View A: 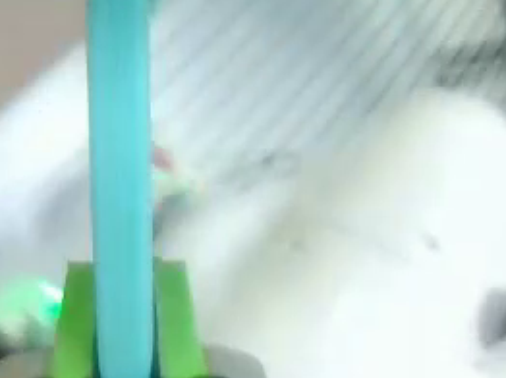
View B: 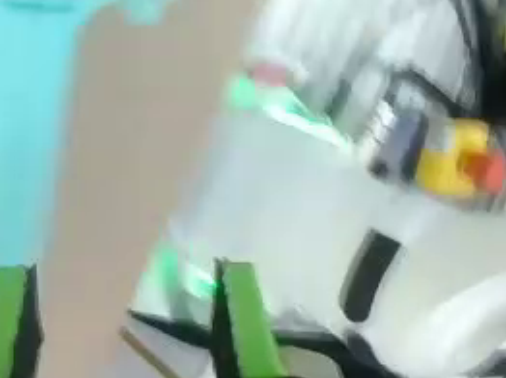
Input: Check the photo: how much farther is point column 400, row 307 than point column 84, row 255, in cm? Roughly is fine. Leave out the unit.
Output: 5
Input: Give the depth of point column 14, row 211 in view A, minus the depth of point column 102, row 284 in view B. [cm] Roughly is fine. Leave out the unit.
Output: 22
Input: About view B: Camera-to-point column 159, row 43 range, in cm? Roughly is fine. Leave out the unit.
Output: 33
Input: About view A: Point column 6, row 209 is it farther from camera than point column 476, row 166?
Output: Yes.
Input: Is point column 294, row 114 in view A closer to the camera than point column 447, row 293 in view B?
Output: No.
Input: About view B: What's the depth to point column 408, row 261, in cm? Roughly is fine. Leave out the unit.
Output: 40
